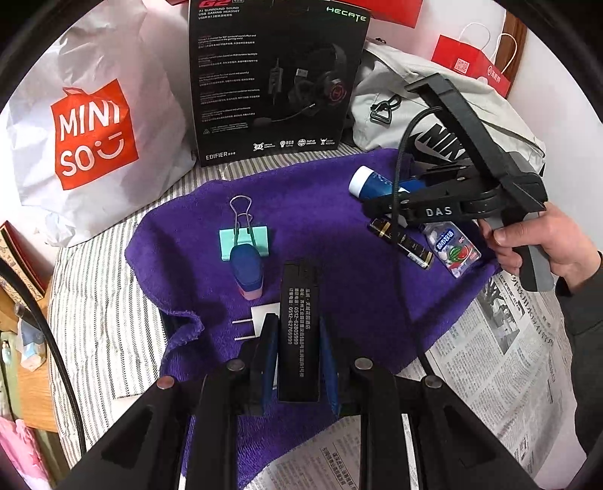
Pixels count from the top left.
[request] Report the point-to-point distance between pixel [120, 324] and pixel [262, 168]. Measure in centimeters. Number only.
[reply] 24.9
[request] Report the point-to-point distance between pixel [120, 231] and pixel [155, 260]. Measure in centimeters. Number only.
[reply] 11.3
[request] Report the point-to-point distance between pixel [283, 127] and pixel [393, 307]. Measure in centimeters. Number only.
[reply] 25.5
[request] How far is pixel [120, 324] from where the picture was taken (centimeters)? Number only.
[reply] 15.6
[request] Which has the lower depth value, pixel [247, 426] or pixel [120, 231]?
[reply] pixel [247, 426]
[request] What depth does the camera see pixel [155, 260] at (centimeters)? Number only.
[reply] 15.4
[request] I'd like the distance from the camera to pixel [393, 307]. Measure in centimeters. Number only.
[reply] 19.0
